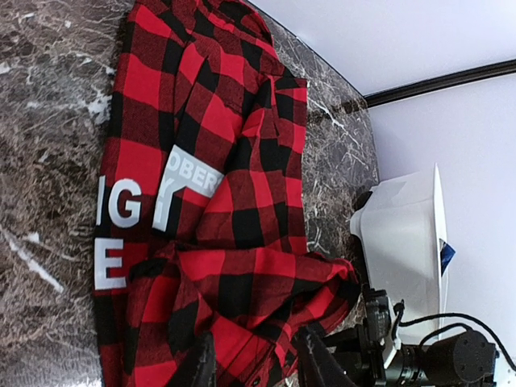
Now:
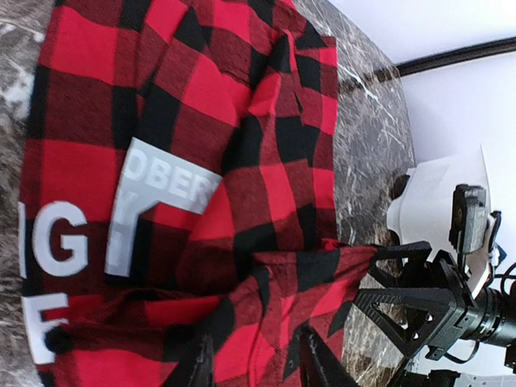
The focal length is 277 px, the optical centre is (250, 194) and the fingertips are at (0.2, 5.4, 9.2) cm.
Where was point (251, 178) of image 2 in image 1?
[244, 177]
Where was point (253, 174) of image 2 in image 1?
[245, 175]
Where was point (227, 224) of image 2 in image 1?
[228, 204]
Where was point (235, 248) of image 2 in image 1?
[233, 221]
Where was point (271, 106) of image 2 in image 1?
[257, 131]
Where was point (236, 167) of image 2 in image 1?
[234, 169]
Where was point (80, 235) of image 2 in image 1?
[137, 202]
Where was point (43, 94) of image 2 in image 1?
[121, 110]
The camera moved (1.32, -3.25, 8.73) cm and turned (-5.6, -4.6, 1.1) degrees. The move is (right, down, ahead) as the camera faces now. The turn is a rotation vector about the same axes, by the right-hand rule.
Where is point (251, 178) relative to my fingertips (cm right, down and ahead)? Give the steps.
In image 1: (244, 177)
Lens distortion: small
Corrected for the turn = (244, 177) rotated by (5.6, 4.6, -1.1) degrees = (266, 149)
Shift in y = 149 − 178 = -29 px
Pixels from centre = 149 − 194 = -45 px
Depth = (focal length × move down − pixels from centre × move ahead) / shift = (277 × (-3.25) − (-45) × 8.73) / (-29) = (-900.25 − (-392.85)) / (-29) = -507.4 / (-29) = 17.5 cm
Right of the camera = (x − centre x) × depth / focal length = (251 − 250) × 17.5 / 277 = 0.1 cm
Down from the camera = (y − centre y) × depth / focal length = (178 − 194) × 17.5 / 277 = -1.0 cm
Offset = (right, down, depth) − fingertips = (0.1, -1.0, 17.5) − (0.2, 5.4, 9.2) = (-0.1, -6.4, 8.3) cm
Between the fingers? no
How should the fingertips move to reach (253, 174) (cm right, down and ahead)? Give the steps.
In image 1: (245, 175)
Lens distortion: small
Corrected for the turn = (245, 175) rotated by (5.6, 4.6, -1.1) degrees = (267, 147)
Shift in y = 147 − 174 = -27 px
Pixels from centre = 147 − 194 = -47 px
Depth = (focal length × move down − pixels from centre × move ahead) / shift = (277 × (-3.25) − (-47) × 8.73) / (-27) = (-900.25 − (-410.31)) / (-27) = -489.94 / (-27) = 18.1 cm
Right of the camera = (x − centre x) × depth / focal length = (253 − 250) × 18.1 / 277 = 0.2 cm
Down from the camera = (y − centre y) × depth / focal length = (174 − 194) × 18.1 / 277 = -1.3 cm
Offset = (right, down, depth) − fingertips = (0.2, -1.3, 18.1) − (0.2, 5.4, 9.2) = (0.0, -6.7, 8.9) cm
Between the fingers? no
